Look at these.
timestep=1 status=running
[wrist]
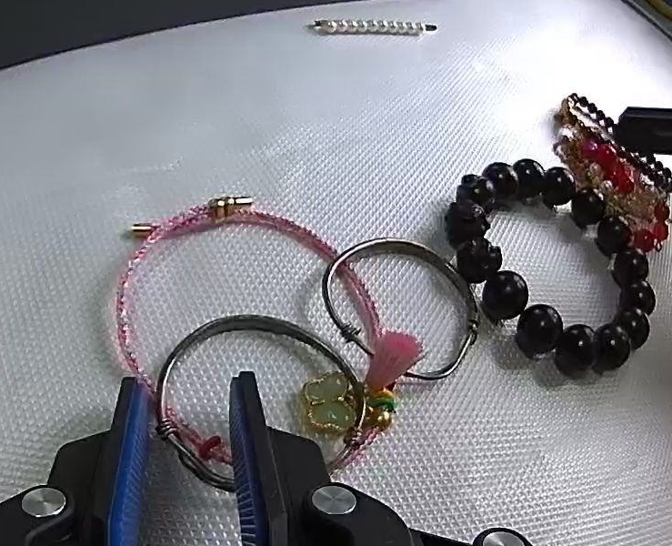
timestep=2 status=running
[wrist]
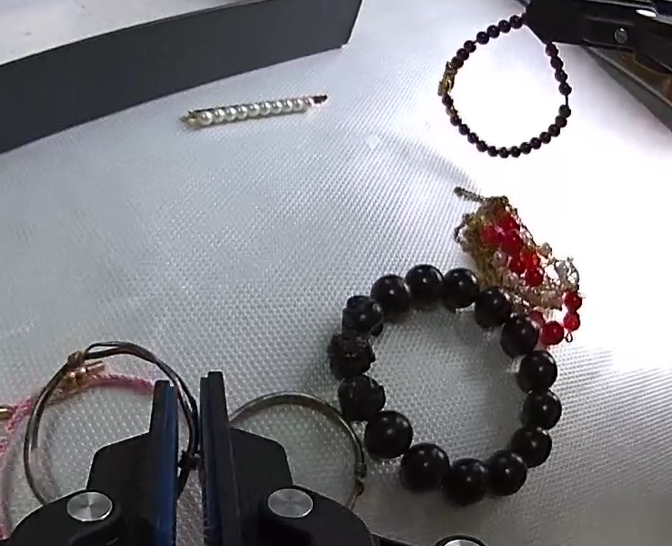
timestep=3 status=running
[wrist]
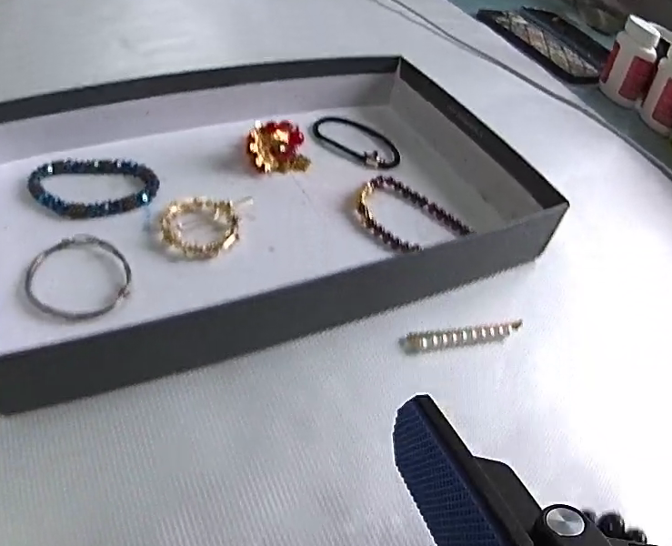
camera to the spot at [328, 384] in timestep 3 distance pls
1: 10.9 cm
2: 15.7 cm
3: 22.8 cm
3
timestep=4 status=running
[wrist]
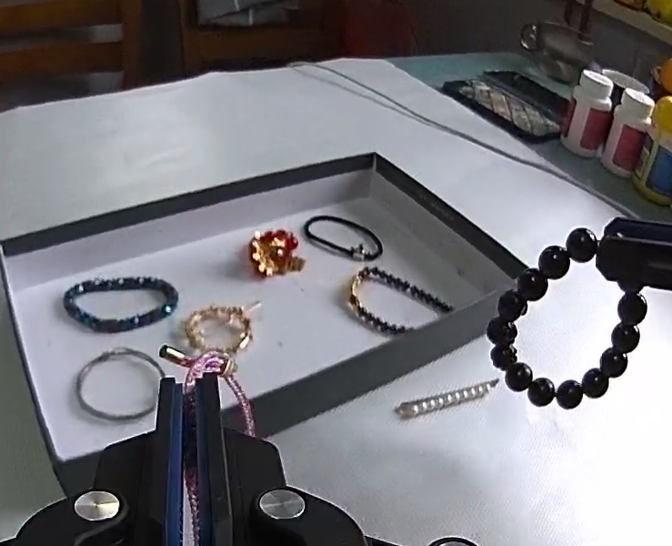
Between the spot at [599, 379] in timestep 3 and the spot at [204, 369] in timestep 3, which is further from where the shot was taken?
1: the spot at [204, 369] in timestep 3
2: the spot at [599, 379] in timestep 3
2
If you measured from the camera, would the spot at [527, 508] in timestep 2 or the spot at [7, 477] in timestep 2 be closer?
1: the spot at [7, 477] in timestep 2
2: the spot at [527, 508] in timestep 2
1
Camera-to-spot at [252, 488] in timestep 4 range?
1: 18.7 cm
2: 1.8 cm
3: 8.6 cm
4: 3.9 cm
3
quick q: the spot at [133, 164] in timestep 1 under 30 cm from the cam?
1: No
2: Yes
2
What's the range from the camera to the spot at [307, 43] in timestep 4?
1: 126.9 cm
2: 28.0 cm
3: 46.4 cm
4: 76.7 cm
1
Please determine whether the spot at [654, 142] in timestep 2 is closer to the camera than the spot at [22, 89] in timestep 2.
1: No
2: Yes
1
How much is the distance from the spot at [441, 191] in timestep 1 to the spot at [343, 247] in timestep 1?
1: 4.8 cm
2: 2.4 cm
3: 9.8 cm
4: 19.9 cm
1
